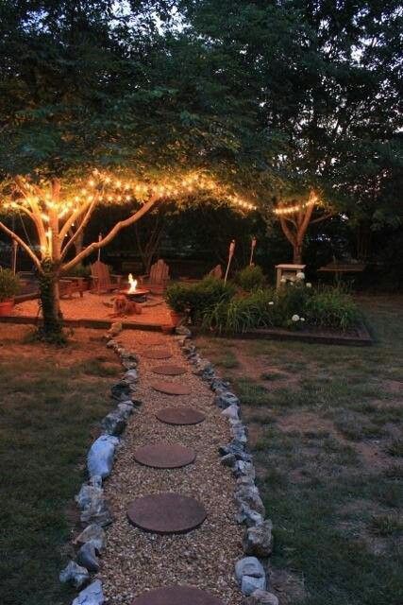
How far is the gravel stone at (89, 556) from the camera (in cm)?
235.5
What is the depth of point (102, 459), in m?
3.445
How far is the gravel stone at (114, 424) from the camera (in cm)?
405.1
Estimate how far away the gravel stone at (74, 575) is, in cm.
224.4
